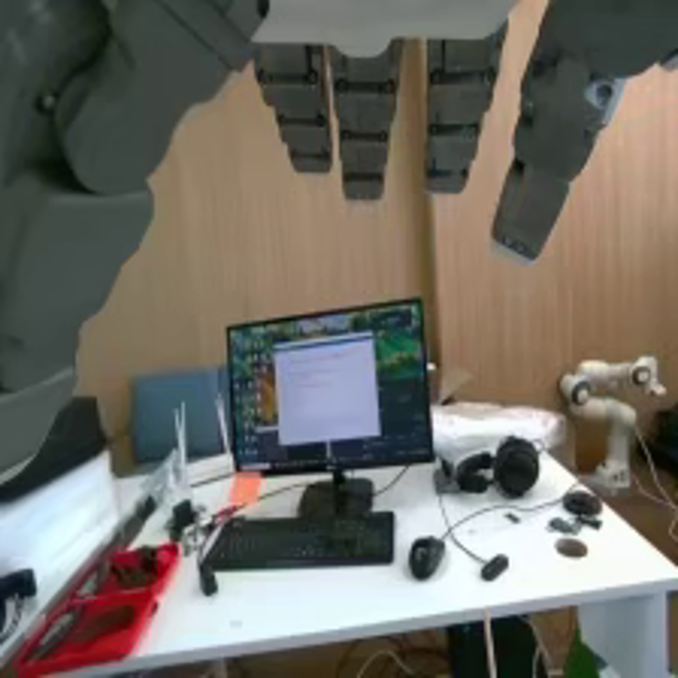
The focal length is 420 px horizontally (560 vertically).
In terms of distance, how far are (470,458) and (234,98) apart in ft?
7.509

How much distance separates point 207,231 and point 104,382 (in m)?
0.999

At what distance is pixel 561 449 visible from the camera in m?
2.664

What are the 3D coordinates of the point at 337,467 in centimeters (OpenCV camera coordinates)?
(-1.5, 25.5, 107.9)

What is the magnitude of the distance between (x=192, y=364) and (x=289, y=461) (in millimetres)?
1795

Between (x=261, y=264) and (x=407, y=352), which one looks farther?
(x=261, y=264)

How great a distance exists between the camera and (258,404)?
1.113 meters

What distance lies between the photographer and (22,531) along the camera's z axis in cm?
97.5

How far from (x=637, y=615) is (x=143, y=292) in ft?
8.878

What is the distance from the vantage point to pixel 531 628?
1036 millimetres

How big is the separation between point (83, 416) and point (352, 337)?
801mm

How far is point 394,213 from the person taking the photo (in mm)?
2685

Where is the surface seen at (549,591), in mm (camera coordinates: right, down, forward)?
(371, 345, 741)

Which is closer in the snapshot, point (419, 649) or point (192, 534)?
point (192, 534)

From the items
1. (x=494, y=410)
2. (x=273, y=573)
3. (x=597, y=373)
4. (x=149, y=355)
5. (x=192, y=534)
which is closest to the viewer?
(x=273, y=573)

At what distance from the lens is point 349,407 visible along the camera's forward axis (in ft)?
3.531

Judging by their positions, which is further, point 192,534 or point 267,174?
point 267,174

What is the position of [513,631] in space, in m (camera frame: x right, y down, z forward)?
(0.428, 0.558, 1.036)

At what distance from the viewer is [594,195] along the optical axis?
8.493 ft

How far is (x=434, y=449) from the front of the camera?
3.420ft

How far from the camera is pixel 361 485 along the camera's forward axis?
45.07 inches

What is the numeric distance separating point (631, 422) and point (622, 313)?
22.43 inches

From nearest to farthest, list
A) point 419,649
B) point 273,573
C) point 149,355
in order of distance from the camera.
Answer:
point 273,573 < point 419,649 < point 149,355
